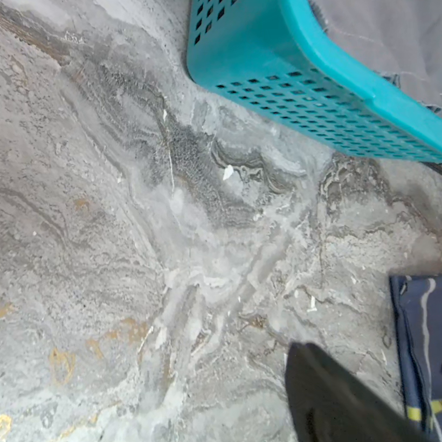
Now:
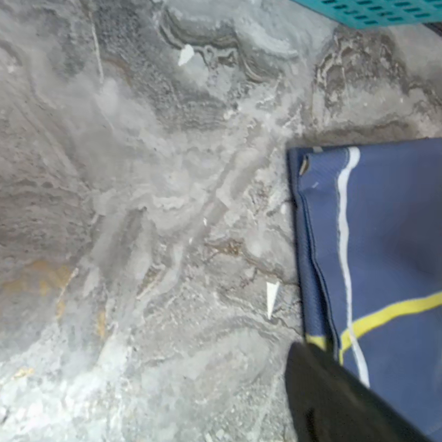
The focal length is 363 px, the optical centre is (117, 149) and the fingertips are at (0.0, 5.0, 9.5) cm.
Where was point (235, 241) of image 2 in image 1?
[260, 317]
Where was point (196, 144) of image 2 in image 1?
[234, 238]
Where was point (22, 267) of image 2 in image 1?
[118, 322]
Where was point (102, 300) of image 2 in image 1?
[168, 353]
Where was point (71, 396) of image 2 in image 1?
[144, 427]
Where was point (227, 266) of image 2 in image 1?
[254, 336]
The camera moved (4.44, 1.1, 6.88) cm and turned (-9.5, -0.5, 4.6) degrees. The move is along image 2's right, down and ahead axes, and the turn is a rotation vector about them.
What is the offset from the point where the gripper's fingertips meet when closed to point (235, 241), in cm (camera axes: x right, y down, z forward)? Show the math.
In image 1: (260, 317)
Lens distortion: small
Corrected for the turn = (260, 317) rotated by (9.5, 0.5, -4.6) degrees = (265, 238)
Disparity in x = 265 - 235 = 30 px
Pixels from centre = 265 - 117 = 148 px
Depth = (focal length * move right - pixels from centre * move ahead) / disparity = (363 * 4.44 - 148 * 6.88) / 30 = (1611.72 - 1018.24) / 30 = 593.48 / 30 = 19.8 cm
Right of the camera ≈ 6.4 cm
Down from the camera ≈ 4.7 cm
Offset = (right, down, depth) - fingertips = (6.4, 4.7, 19.8) - (0.0, 5.0, 9.5) = (6.4, -0.3, 10.3) cm
Is that point where the fingertips would close? no
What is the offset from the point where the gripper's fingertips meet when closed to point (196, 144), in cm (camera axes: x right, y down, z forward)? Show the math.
In image 1: (234, 238)
Lens distortion: small
Corrected for the turn = (234, 238) rotated by (9.5, 0.5, -4.6) degrees = (239, 167)
Disparity in x = 239 - 196 = 43 px
Pixels from centre = 239 - 117 = 122 px
Depth = (focal length * move right - pixels from centre * move ahead) / disparity = (363 * 4.44 - 122 * 6.88) / 43 = (1611.72 - 839.36) / 43 = 772.36 / 43 = 18.0 cm
Right of the camera = (x - centre x) * depth / focal length = (196 - 117) * 18.0 / 363 = 3.9 cm
Down from the camera = (y - centre y) * depth / focal length = (144 - 149) * 18.0 / 363 = -0.2 cm
Offset = (right, down, depth) - fingertips = (3.9, -0.2, 18.0) - (0.0, 5.0, 9.5) = (3.9, -5.2, 8.5) cm
Is that point where the fingertips would close? no
